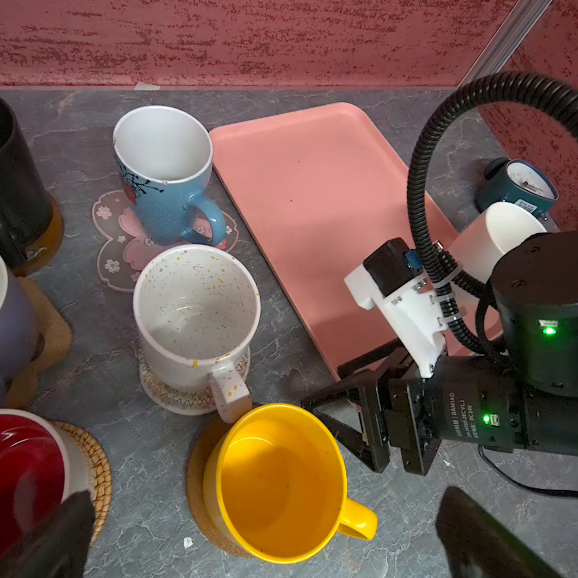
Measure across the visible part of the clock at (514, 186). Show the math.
Real span ~ 9.9 cm
Edge pixels: (487, 183), (556, 191)
Apparent span = sqrt((556 - 487)**2 + (191 - 183)**2) = 69 px
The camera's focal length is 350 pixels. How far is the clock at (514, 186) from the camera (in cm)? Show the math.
Distance = focal length * real span / apparent span = 350 * 9.9 / 69 = 50.2 cm
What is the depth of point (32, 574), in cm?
7.1
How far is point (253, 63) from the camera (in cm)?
52.2
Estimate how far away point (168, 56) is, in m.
0.475
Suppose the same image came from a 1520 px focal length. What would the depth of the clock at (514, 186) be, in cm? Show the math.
Distance = focal length * real span / apparent span = 1520 * 9.9 / 69 = 218.1 cm
